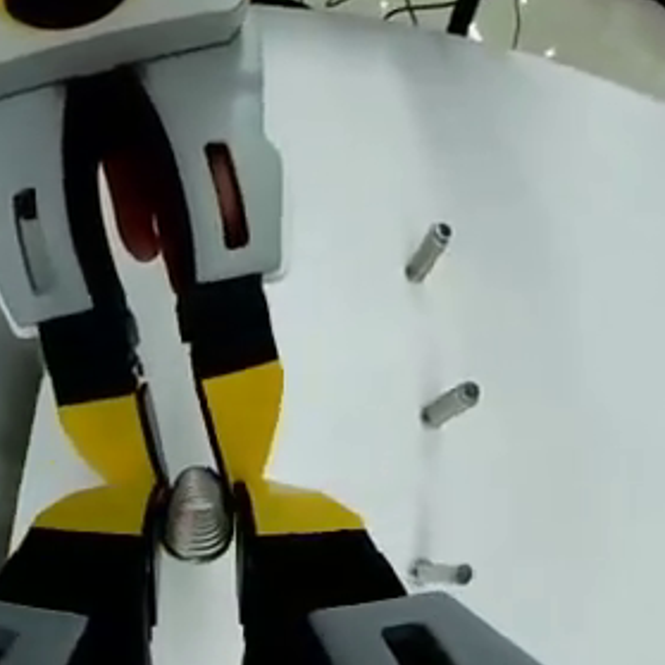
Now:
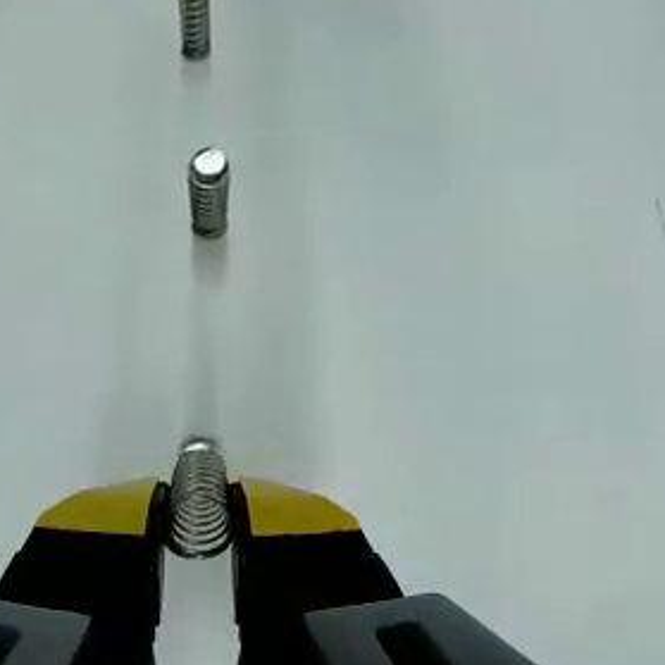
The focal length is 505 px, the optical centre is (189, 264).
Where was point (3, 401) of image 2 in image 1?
hidden
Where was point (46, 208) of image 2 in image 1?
[316, 395]
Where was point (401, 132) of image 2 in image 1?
[542, 347]
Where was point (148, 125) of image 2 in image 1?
[387, 335]
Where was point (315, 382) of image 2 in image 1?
[489, 523]
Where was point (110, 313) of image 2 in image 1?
[367, 478]
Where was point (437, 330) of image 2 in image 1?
[556, 487]
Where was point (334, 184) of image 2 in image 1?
[504, 388]
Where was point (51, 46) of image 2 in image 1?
[301, 248]
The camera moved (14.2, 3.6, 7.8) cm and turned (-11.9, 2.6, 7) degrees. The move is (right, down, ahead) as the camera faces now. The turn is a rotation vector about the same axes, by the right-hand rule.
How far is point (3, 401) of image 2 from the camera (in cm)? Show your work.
Same point in image 1: hidden, so can't triangulate
Depth by eye ≈ 20.9 cm
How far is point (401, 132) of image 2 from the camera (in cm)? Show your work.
Same point in image 1: (542, 347)
Lens distortion: too large to triangulate
Depth by eye ≈ 24.9 cm
